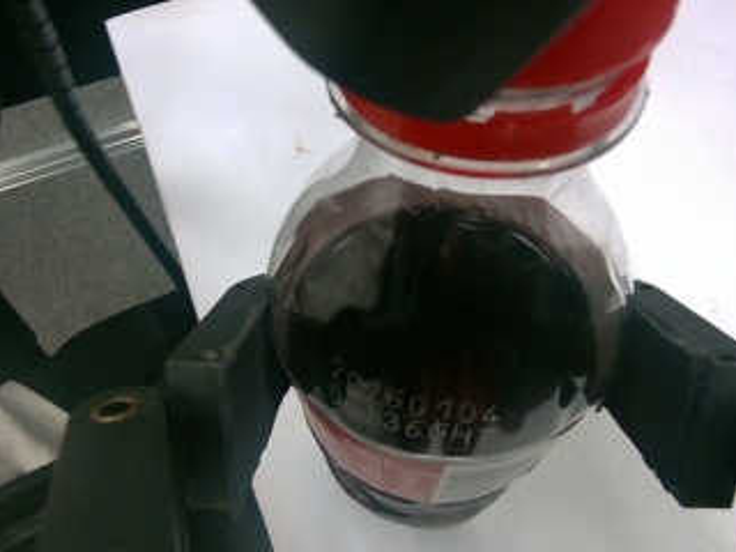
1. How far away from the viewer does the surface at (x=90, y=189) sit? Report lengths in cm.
103.9 cm from the camera.
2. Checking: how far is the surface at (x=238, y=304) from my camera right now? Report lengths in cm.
It's about 9.0 cm away.
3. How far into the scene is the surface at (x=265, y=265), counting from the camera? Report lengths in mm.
That's 252 mm.
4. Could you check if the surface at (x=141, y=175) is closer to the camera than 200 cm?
yep
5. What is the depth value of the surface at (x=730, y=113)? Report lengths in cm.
Maybe 28.1 cm.
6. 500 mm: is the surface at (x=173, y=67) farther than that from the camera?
nope
